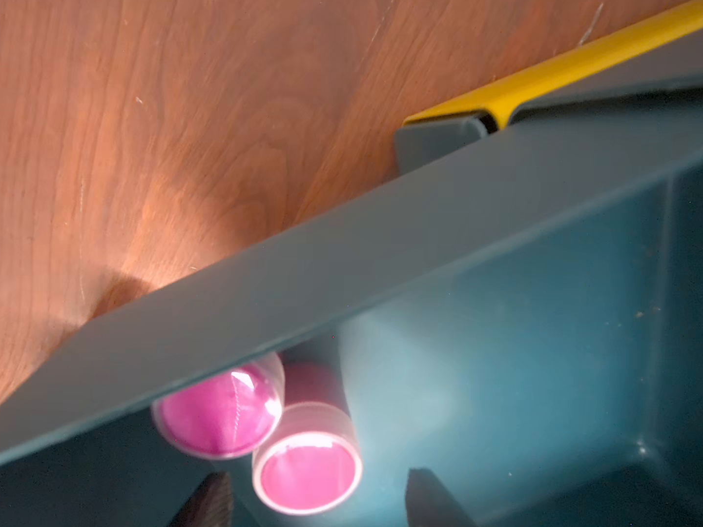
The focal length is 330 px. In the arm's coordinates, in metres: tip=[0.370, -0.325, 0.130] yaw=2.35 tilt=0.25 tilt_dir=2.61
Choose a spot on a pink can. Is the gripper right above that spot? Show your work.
Pink can: pixel (307, 471)
Going straight down, the gripper lands at: (319, 471)
Error right in the image ≈ -0.003 m
Error up in the image ≈ 0.000 m
Image right, in the arm's axes = (cos(yaw), sin(yaw)) = (cos(2.35), sin(2.35)) = (-0.703, 0.711)
Image up, in the arm's axes = (-sin(yaw), cos(yaw)) = (-0.711, -0.703)
Move = error right × image right + error up × image up = -0.003 × (-0.703, 0.711) + 0.000 × (-0.711, -0.703) = (0.002, -0.002) m
New position = tip + move = (0.370, -0.325) + (0.002, -0.002) = (0.372, -0.327) m
Length of the move = √(0.002² + (-0.002)²) = 0.003 m
Lined up (within 0.02 m)? 0.003 < 0.02, so yes
